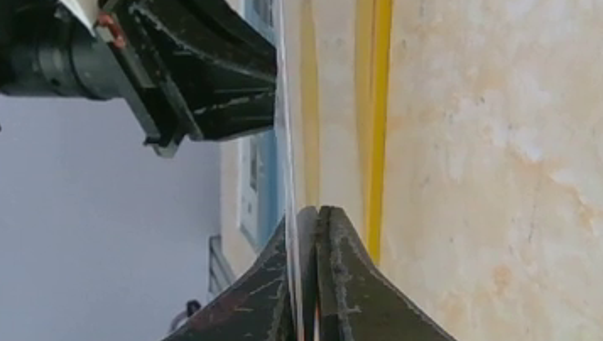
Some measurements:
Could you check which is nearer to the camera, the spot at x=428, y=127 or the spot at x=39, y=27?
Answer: the spot at x=428, y=127
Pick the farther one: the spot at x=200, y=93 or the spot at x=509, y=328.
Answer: the spot at x=200, y=93
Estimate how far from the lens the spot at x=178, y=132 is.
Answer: 0.414 m
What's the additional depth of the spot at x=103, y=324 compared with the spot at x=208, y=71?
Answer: 0.538 m
